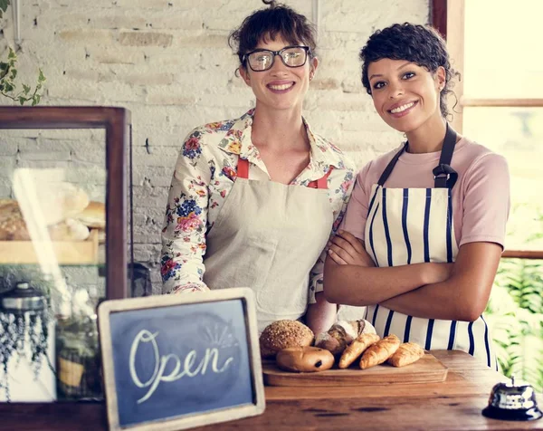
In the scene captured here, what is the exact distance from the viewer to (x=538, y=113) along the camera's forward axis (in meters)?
3.03

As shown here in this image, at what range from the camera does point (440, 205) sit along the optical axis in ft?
6.31

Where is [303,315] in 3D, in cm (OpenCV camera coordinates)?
(11, 34, 230)

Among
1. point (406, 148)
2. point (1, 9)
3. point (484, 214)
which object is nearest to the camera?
point (484, 214)

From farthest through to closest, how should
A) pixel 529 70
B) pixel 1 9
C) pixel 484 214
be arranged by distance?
pixel 529 70
pixel 1 9
pixel 484 214

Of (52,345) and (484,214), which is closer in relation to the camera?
(52,345)

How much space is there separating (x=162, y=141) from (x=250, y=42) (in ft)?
2.38

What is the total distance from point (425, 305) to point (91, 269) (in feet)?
3.37

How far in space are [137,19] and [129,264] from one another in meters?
1.80

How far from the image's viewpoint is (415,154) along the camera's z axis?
2104 mm

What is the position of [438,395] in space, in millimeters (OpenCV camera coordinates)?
(327, 352, 1306)

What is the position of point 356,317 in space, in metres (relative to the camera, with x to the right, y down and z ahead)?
(0.36, 0.43, 2.81)

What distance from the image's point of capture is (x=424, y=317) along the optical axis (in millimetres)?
1880

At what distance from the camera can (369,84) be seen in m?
2.17

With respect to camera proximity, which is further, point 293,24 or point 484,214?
point 293,24

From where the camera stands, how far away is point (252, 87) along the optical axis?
2.20 m

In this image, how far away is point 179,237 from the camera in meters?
2.06

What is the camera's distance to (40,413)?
3.82 feet

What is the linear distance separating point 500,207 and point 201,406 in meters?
1.09

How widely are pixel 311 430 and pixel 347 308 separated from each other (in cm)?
169

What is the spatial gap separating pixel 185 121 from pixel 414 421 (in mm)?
1851

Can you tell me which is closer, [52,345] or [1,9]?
[52,345]

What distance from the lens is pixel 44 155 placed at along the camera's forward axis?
1.15m
